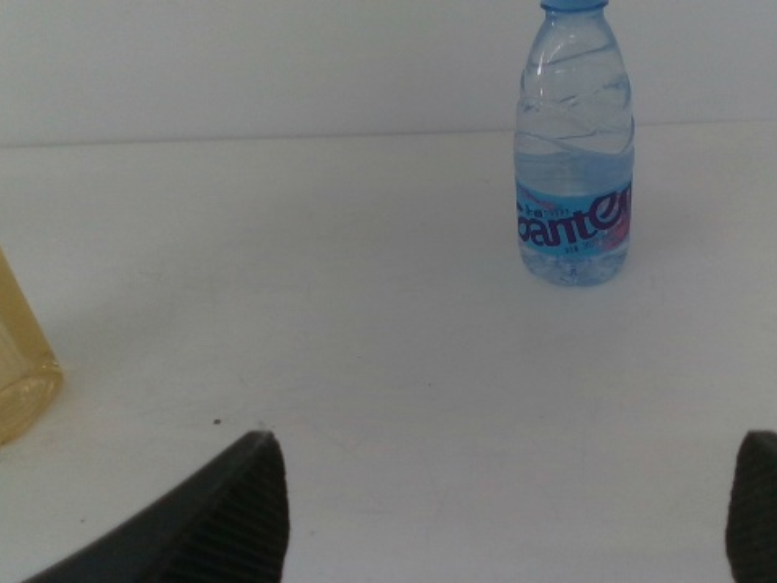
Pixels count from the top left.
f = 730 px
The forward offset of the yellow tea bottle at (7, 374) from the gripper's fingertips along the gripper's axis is 0.209 m.
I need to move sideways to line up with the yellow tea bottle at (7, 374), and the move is 0.225 m left.
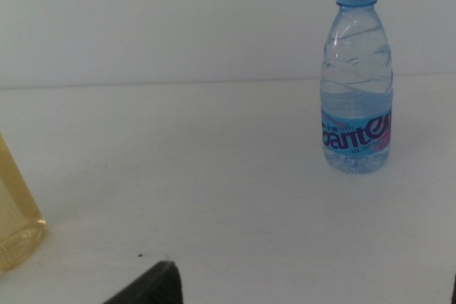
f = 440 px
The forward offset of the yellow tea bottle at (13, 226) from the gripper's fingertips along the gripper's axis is 0.209 m.
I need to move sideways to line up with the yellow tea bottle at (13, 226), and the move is 0.224 m left.
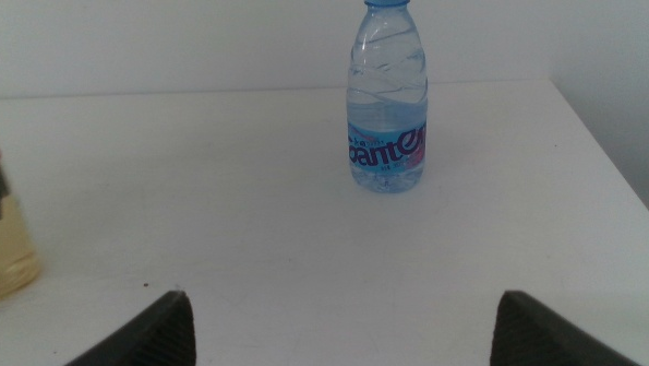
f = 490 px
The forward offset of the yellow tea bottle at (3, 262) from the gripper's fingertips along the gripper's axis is 0.205 m.
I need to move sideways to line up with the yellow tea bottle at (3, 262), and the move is 0.225 m left.
